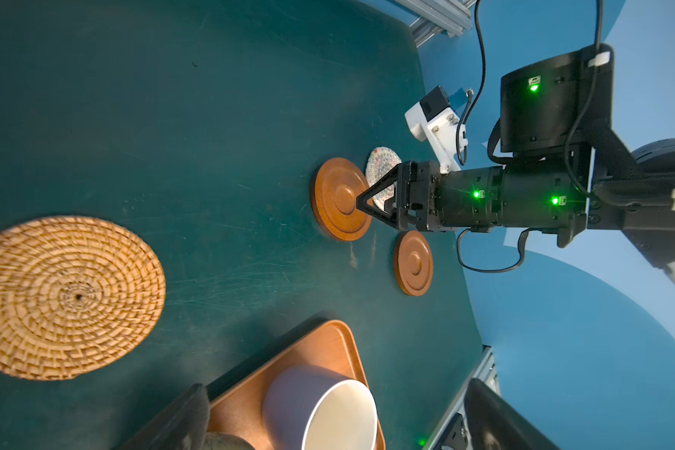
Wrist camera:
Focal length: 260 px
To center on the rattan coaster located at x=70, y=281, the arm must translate left.
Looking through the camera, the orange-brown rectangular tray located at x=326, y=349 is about 32 cm away.
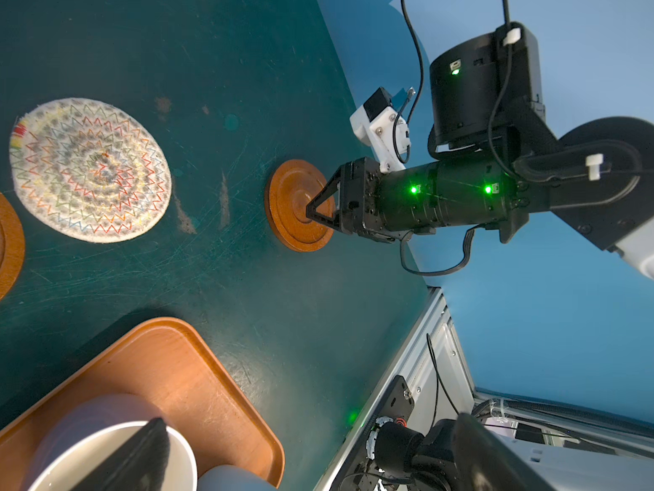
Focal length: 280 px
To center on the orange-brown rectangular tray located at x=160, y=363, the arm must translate left.
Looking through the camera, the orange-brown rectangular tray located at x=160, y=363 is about 25 cm away.
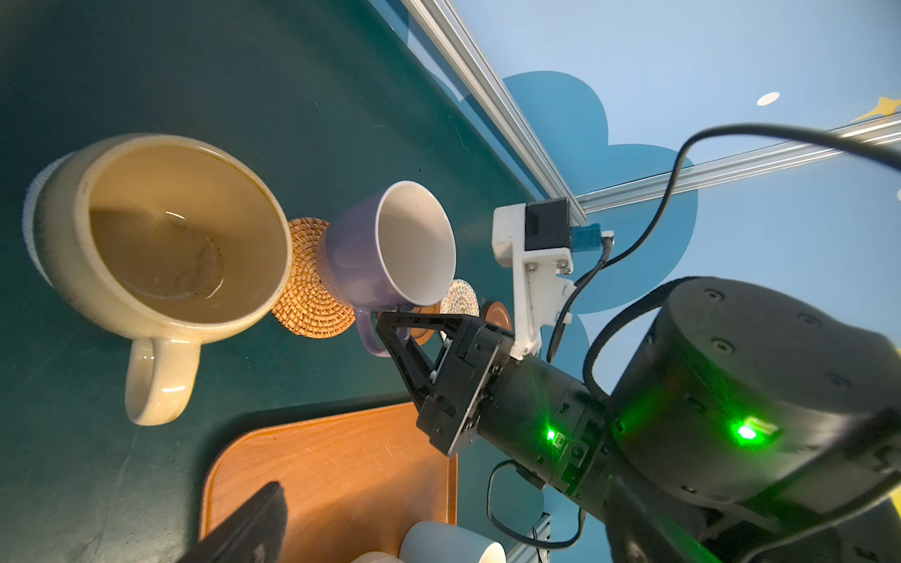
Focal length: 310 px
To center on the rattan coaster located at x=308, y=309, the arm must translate left.
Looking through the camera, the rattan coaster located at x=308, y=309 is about 29 cm away.
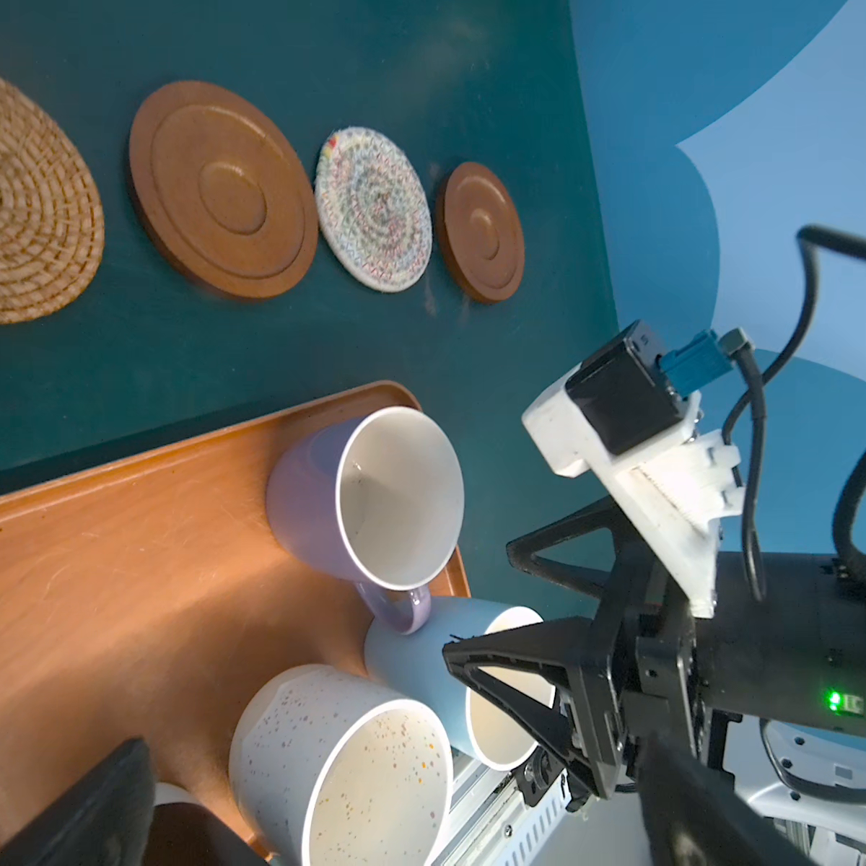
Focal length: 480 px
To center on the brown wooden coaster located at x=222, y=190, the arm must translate left.
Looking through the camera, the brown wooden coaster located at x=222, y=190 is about 27 cm away.
